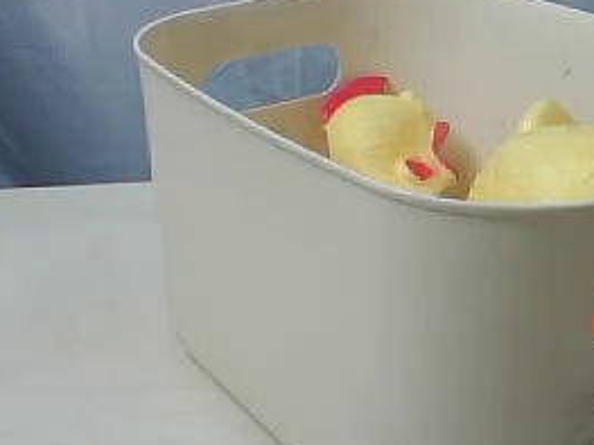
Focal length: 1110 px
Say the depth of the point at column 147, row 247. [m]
0.614
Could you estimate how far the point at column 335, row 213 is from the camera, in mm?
348
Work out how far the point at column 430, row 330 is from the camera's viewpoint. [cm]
33.8
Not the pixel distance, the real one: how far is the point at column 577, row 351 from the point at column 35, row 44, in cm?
59.9
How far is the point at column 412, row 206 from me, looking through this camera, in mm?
319
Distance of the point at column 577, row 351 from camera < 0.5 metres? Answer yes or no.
Yes.
